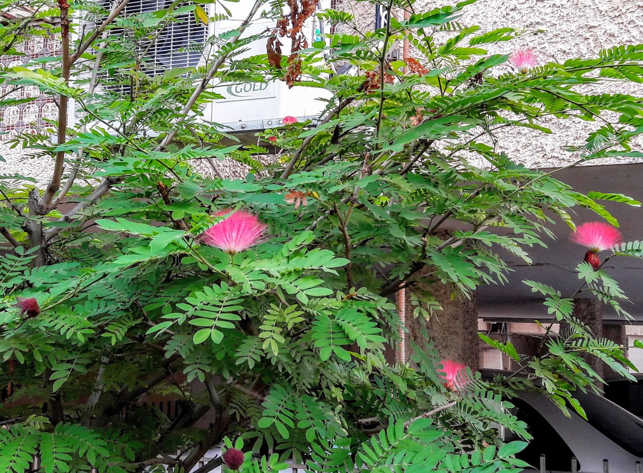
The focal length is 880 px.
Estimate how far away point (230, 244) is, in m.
0.986
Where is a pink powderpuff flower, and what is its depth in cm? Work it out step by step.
Pixel: (234, 232)
Endpoints: (200, 238), (267, 225)
Size in the image = sqrt((267 - 200)^2 + (238 - 225)^2) = 68 px
True size: about 7.6 cm
Distance from the camera = focal length * true size / size in the image = 880 * 7.6 / 68 = 98.4 cm
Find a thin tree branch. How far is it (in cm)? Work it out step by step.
Pixel: (84, 125)
Endpoints: (55, 206), (128, 0)
Size in the image = sqrt((128 - 55)^2 + (206 - 0)^2) = 219 px
True size: about 32.0 cm
Distance from the camera = focal length * true size / size in the image = 880 * 32.0 / 219 = 128.6 cm
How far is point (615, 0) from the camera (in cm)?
177.3
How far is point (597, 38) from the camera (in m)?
1.793
